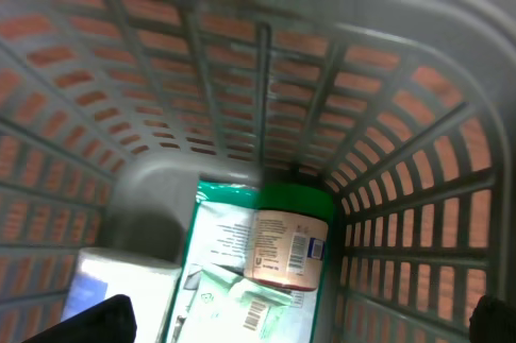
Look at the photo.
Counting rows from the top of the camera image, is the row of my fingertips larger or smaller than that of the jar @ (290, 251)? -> larger
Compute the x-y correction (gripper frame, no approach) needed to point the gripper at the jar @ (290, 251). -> 0.8 cm to the left, 9.1 cm down
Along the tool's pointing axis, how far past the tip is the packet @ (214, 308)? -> 15.6 cm
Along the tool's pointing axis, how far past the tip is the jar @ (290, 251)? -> 15.5 cm
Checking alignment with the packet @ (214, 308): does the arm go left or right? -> left
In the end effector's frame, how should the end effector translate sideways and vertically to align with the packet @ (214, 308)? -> 7.6 cm to the left, 15.4 cm down
